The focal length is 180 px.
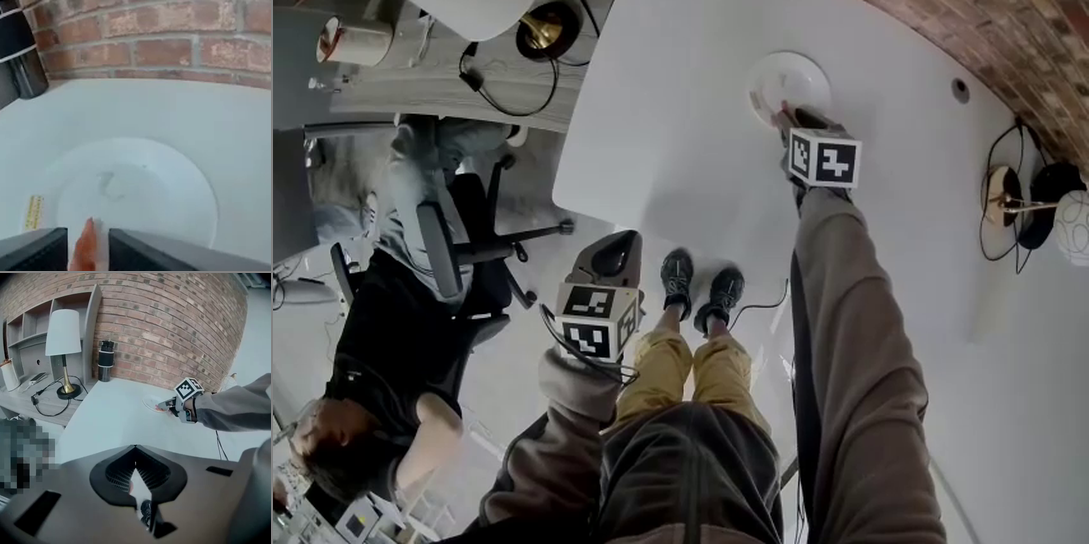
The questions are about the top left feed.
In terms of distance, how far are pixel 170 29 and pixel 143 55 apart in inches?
2.71

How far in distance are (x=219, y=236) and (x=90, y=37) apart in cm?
38.0

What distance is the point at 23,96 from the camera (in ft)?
1.152

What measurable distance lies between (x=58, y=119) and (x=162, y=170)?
7.41 inches

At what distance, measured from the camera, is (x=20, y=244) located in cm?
6.9

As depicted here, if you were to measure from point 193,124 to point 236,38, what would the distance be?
0.538 feet

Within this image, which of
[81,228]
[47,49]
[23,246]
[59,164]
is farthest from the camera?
[47,49]

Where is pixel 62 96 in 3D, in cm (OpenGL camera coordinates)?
(-14.6, 8.1, -34.0)

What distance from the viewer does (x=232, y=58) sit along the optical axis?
28.0 cm

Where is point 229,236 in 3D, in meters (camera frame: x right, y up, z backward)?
(0.070, -0.068, -0.116)

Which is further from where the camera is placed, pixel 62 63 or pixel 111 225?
pixel 62 63

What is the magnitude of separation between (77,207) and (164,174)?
0.258 feet

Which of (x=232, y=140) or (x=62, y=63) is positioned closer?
(x=232, y=140)

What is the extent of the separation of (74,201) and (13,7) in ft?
1.237

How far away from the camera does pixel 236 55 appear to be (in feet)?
0.899

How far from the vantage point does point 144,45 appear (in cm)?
31.8

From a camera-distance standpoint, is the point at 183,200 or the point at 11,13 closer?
the point at 183,200

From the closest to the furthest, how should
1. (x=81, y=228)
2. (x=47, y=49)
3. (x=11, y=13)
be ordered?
1. (x=81, y=228)
2. (x=11, y=13)
3. (x=47, y=49)

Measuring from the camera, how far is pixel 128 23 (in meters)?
0.300

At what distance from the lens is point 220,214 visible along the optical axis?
131 mm

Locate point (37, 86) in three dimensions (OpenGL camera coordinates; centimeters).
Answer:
(-21.2, 11.4, -35.1)

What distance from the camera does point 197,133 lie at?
0.211m

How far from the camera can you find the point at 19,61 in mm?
303
